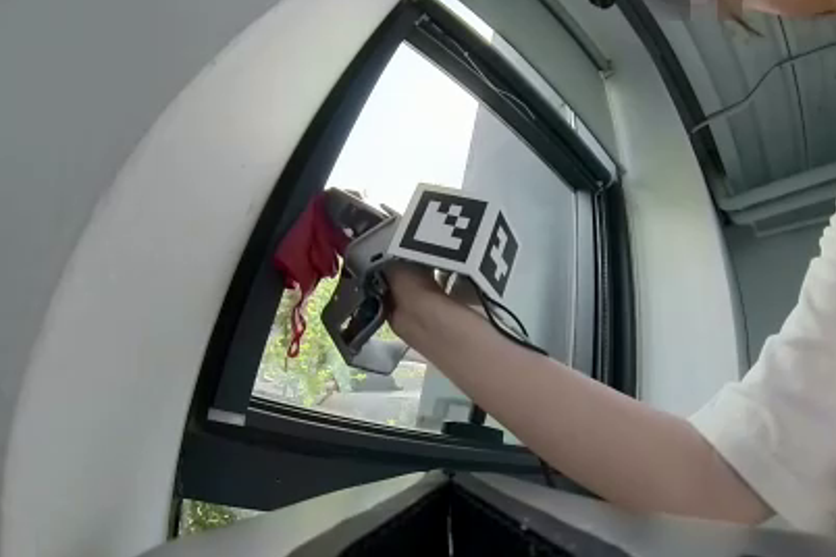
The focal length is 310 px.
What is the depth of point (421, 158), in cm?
55.1
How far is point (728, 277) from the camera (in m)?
0.548
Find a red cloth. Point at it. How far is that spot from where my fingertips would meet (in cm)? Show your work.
Where the fingertips would meet: pixel (468, 461), depth ≈ 11.0 cm
Red cloth: pixel (308, 254), depth ≈ 28.7 cm
Forward = object depth - fingertip depth = 28.7 - 11.0 = 17.7 cm
Right of the fingertips ≈ -14.2 cm
Down from the fingertips ≈ -11.4 cm
Total distance = sqrt(forward^2 + right^2 + down^2) = sqrt(17.7^2 + (-14.2)^2 + (-11.4)^2) = 25.4 cm
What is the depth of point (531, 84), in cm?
61.1
